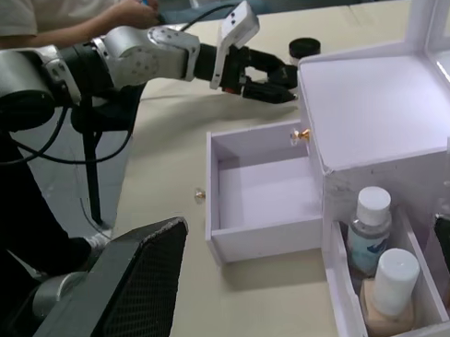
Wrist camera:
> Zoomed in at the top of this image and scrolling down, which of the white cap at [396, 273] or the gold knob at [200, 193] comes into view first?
the gold knob
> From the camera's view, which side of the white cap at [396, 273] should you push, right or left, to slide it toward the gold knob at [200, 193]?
right
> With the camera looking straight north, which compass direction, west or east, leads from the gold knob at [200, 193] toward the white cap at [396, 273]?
east
